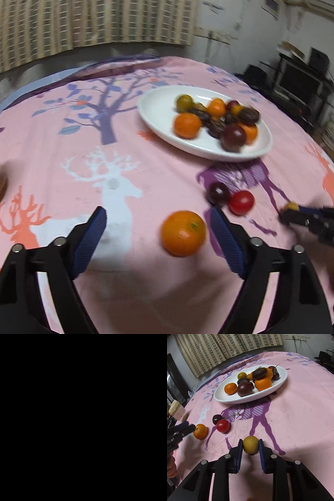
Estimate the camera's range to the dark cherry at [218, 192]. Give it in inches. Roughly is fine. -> 7
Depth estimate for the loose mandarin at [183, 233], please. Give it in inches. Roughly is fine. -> 5
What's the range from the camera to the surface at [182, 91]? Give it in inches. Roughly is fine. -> 14
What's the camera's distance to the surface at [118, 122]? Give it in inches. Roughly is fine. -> 10
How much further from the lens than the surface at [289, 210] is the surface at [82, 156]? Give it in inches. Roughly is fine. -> 2
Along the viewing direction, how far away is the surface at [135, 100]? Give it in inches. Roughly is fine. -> 13
